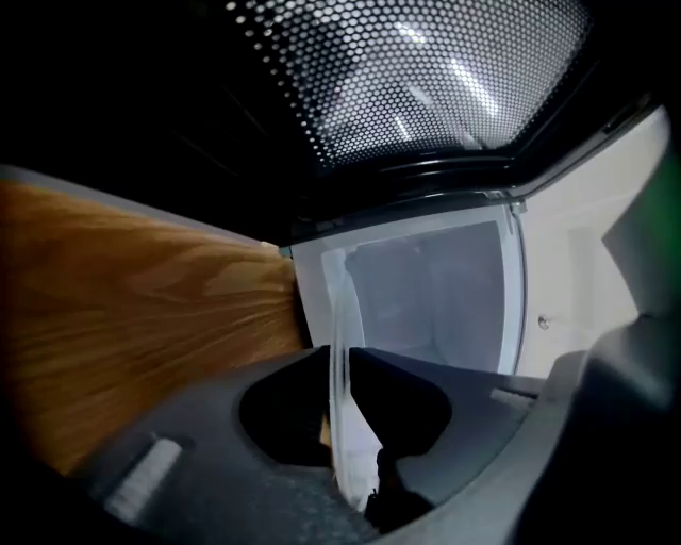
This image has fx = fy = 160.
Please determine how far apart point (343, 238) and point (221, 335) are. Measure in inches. 4.6 inches
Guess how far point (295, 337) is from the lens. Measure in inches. 6.4 inches
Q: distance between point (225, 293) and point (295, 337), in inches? 3.8 inches
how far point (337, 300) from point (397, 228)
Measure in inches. 3.4 inches
